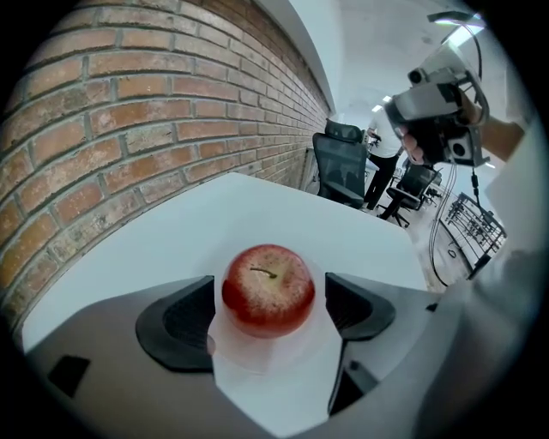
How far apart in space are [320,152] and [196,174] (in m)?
0.798

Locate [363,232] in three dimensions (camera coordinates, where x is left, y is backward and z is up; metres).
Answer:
(-0.196, -0.245, -0.037)

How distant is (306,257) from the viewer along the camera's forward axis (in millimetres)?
194

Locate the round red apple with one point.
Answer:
(268, 290)

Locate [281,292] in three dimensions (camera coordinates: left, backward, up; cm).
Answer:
(-0.6, -7.6, -5.0)

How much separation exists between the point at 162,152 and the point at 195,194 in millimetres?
132

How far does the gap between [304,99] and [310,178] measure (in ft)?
3.662

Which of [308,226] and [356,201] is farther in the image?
[356,201]

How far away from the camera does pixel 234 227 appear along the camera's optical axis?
9.20 inches

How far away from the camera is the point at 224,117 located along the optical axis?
332 mm

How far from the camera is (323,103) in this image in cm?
139.6

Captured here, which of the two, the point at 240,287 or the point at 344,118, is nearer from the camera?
the point at 240,287

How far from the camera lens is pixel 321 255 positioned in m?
0.198

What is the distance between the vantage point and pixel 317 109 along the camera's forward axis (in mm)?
1220

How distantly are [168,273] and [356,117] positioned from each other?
4.312 m

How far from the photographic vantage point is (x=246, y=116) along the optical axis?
16.08 inches

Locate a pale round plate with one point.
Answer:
[247,364]

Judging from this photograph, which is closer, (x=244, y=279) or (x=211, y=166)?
(x=244, y=279)

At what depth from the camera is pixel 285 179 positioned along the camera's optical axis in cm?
101.4
